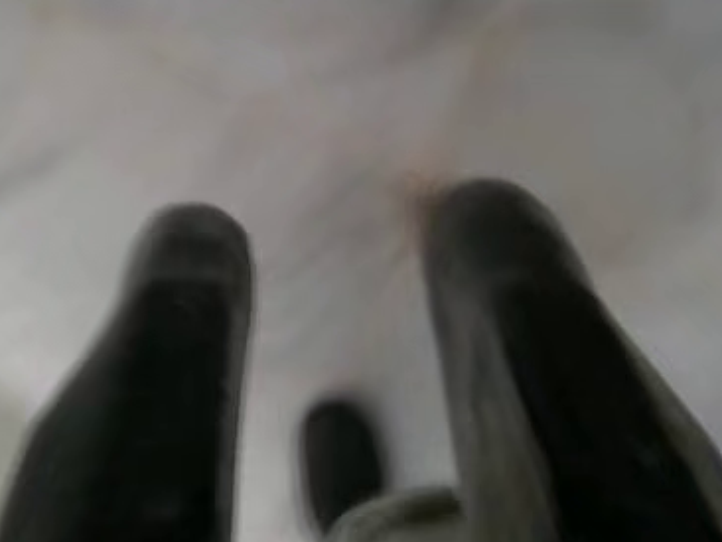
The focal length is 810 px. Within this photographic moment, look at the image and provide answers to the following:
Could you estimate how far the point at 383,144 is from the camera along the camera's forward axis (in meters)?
0.66

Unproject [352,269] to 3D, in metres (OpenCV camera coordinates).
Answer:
(-0.008, -0.002, 0.663)

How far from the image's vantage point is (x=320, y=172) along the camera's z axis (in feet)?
2.17

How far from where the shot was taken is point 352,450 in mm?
639

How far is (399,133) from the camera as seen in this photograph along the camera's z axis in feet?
2.18

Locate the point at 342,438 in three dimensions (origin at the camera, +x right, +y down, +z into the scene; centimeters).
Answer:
(-1.6, 13.1, 64.8)

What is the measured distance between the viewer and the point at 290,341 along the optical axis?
0.67 meters

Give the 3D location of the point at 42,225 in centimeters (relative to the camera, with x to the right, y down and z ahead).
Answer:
(-27.4, -3.8, 67.1)

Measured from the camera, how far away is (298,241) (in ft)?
2.17

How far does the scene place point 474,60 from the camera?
2.232 feet

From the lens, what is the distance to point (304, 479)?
0.65 m

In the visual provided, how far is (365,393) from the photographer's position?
669 mm
